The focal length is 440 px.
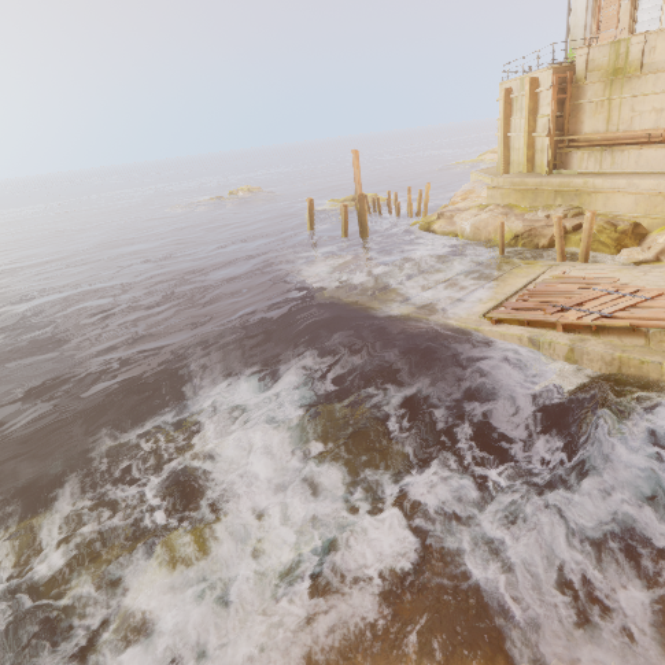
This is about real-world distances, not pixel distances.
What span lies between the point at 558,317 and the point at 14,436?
15773 mm

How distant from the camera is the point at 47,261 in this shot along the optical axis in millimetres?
36397

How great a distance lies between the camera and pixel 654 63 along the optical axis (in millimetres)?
17595

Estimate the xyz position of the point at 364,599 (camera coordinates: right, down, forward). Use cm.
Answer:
(46, 384, 666)

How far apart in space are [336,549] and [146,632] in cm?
299

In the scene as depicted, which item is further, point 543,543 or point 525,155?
point 525,155

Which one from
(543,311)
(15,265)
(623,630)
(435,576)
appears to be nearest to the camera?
(623,630)

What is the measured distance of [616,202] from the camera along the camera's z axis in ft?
61.4

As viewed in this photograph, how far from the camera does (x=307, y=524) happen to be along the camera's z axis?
319 inches

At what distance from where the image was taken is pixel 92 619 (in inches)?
277

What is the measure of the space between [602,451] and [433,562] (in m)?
4.71

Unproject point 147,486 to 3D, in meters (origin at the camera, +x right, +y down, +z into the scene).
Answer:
(-4.05, 3.32, 9.90)

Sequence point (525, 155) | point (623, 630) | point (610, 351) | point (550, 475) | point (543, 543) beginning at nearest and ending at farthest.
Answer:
point (623, 630)
point (543, 543)
point (550, 475)
point (610, 351)
point (525, 155)

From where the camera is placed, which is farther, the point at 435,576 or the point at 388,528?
the point at 388,528

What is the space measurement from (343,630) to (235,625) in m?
1.64

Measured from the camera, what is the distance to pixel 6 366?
17.6 metres

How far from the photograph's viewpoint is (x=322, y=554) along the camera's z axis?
7337 millimetres

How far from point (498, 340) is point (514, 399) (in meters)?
2.12

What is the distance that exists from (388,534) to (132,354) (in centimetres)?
1312

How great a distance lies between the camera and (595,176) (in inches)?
785

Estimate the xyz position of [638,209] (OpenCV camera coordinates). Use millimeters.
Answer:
(12909, -5261, 18111)

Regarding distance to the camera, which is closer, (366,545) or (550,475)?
(366,545)

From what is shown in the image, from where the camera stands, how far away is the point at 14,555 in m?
8.31
